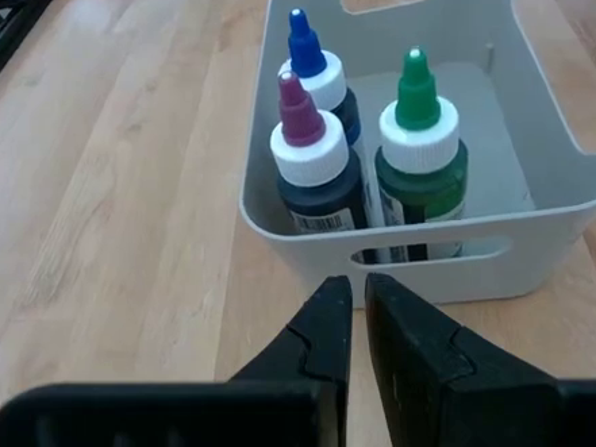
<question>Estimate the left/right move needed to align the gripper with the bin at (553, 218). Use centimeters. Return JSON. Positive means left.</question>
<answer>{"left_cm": -7.1}</answer>
